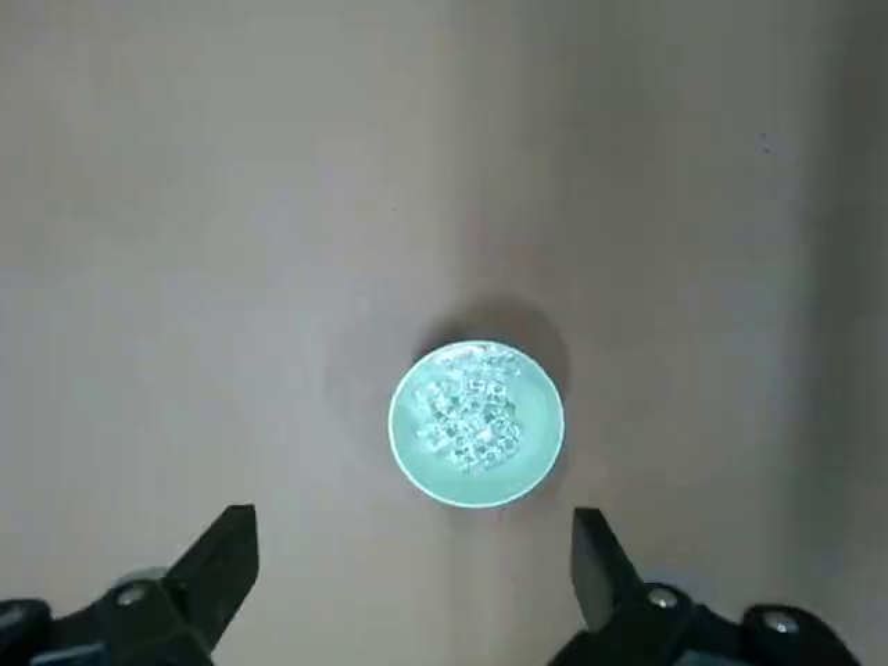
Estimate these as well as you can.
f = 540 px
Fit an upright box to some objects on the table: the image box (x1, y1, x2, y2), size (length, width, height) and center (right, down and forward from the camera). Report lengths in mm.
- light green bowl: [388, 341, 565, 508]; [136, 129, 39]; [25, 72, 438] mm

